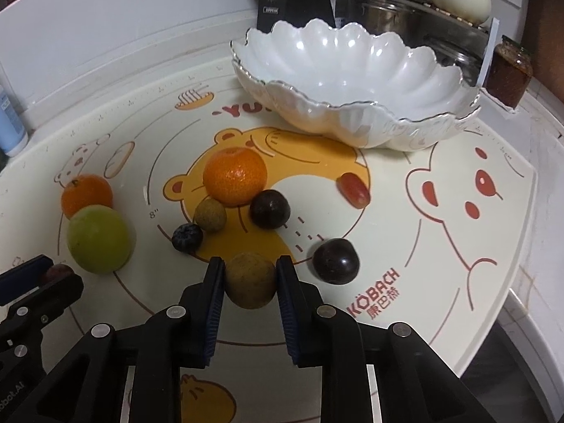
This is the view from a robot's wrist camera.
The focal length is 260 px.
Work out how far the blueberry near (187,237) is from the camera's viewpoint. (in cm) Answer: I'd say 16.2 centimetres.
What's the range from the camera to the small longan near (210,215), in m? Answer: Somewhere near 0.169 metres.
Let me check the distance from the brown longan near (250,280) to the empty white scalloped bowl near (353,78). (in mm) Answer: ~315 millimetres
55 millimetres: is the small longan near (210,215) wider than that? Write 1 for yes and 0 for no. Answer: 0
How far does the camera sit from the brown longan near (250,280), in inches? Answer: 4.3 inches from the camera.
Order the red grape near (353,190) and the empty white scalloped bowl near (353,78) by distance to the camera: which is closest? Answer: The red grape, I think.
